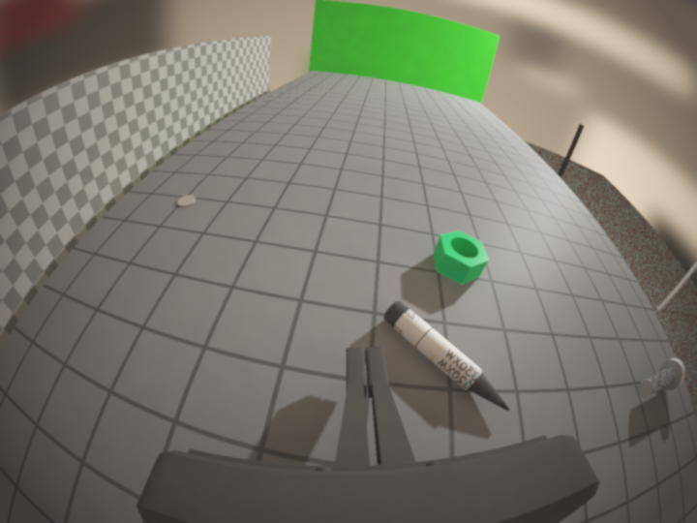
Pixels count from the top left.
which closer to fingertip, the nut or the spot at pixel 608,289 Pretty sure it's the nut.
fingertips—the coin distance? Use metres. 0.226 m away.
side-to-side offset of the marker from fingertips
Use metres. Just about 0.045 m to the right.
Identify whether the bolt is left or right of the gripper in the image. That's right.
